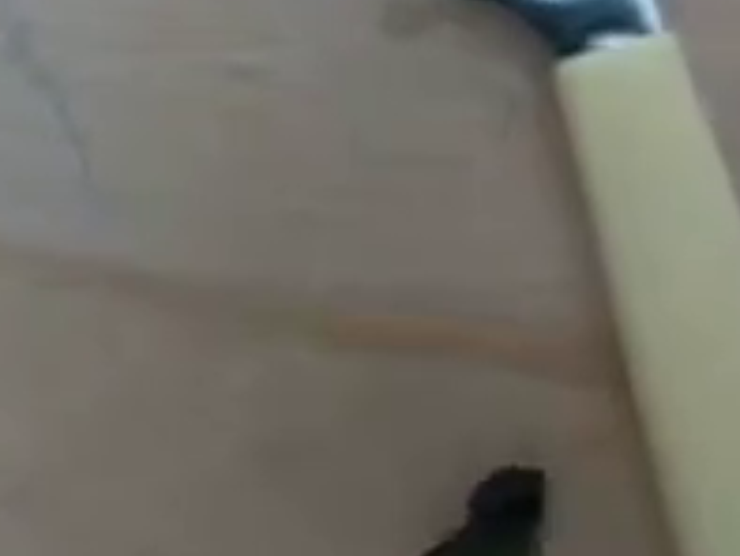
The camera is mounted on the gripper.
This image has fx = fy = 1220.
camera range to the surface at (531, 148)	99 millimetres
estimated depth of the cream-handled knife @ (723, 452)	101 millimetres
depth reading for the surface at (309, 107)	98 millimetres
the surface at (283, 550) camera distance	105 millimetres
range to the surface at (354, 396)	102 millimetres
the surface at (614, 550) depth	105 millimetres
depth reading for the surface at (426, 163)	99 millimetres
